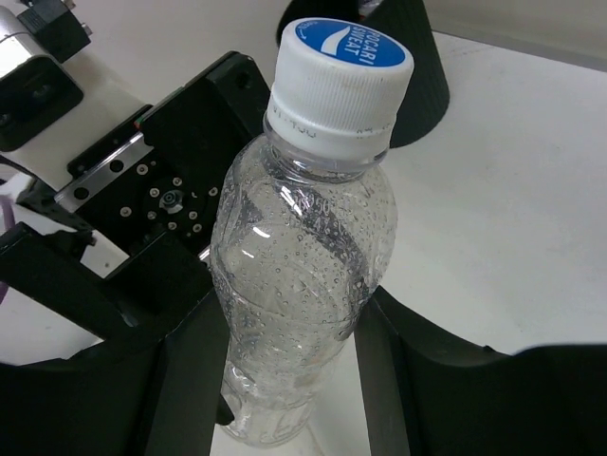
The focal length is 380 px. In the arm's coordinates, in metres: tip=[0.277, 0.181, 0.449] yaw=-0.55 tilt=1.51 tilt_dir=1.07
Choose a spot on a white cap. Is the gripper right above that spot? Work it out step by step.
White cap: at (342, 78)
Spot straight below the gripper: (494, 422)
Error right in the picture ≈ 0.056 m (measured in the arm's xy plane; from this camera angle, the point appears left of the landing spot)
Error up in the picture ≈ 0.008 m
Picture right, in the arm's axes = (cos(yaw), sin(yaw)) = (cos(-0.55), sin(-0.55)) = (0.853, -0.523)
Picture up, in the arm's axes = (-sin(yaw), cos(yaw)) = (0.523, 0.853)
Move = error right × picture right + error up × picture up = 0.056 × (0.853, -0.523) + 0.008 × (0.523, 0.853) = (0.052, -0.022) m
New position = tip + move = (0.277, 0.181) + (0.052, -0.022) = (0.329, 0.159) m
Length of the move = √(0.052² + (-0.022)²) = 0.056 m
Lined up (within 0.02 m)? 0.056 ≥ 0.02, so no
